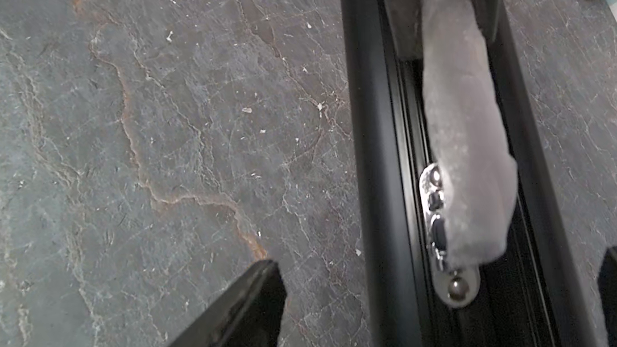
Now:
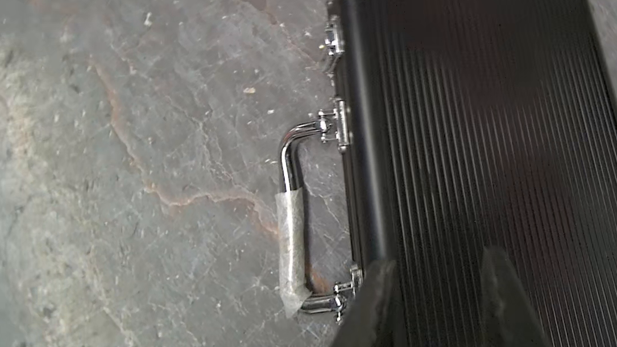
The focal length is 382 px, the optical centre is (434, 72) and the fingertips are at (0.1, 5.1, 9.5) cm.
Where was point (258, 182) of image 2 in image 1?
[241, 192]
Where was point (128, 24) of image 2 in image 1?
[152, 38]
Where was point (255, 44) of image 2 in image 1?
[258, 71]
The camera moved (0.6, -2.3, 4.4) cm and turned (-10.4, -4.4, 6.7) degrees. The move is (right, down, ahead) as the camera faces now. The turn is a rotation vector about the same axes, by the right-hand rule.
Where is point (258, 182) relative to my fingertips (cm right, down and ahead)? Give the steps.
Same point in image 1: (241, 192)
Lens distortion: small
Corrected for the turn = (241, 192) rotated by (10.4, 4.4, -6.7) degrees = (294, 135)
Parallax in y = 135 - 182 = -47 px
Pixels from centre = 135 - 72 = 63 px
Depth = (focal length * move down - pixels from centre * move ahead) / parallax = (382 * (-2.3) - 63 * 4.4) / (-47) = (-878.6 - 277.2) / (-47) = -1155.8 / (-47) = 24.6 cm
Right of the camera: about -11.4 cm
Down from the camera: about 6.6 cm
Offset = (right, down, depth) - fingertips = (-11.4, 6.6, 24.6) - (0.1, 5.1, 9.5) = (-11.5, 1.5, 15.1) cm
Between the fingers? no
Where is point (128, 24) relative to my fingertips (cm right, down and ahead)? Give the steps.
Same point in image 1: (152, 38)
Lens distortion: small
Corrected for the turn = (152, 38) rotated by (10.4, 4.4, -6.7) degrees = (183, 1)
Parallax in x = 183 - 128 = 55 px
Pixels from centre = 183 - 434 = -251 px
Depth = (focal length * move right - pixels from centre * move ahead) / parallax = (382 * 0.6 - (-251) * 4.4) / 55 = (229.2 - (-1104.4)) / 55 = 1333.6 / 55 = 24.2 cm
Right of the camera: about -19.4 cm
Down from the camera: about -2.8 cm
Offset = (right, down, depth) - fingertips = (-19.4, -2.8, 24.2) - (0.1, 5.1, 9.5) = (-19.5, -7.9, 14.7) cm
Between the fingers? no
